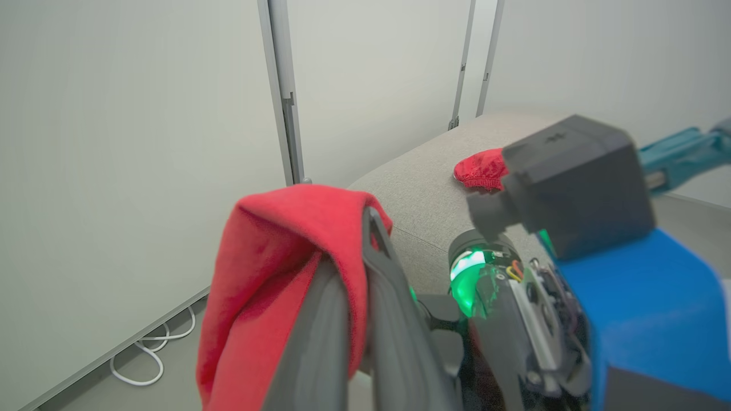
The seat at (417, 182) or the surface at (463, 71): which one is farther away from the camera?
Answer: The surface at (463, 71)
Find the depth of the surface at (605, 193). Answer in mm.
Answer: 67 mm
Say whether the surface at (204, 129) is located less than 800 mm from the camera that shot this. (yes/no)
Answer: Yes
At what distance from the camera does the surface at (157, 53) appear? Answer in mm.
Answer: 484 mm
